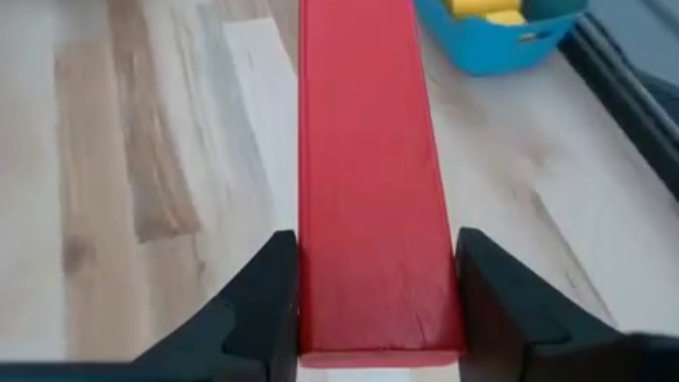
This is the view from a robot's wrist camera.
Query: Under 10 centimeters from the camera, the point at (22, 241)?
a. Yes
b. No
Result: b.
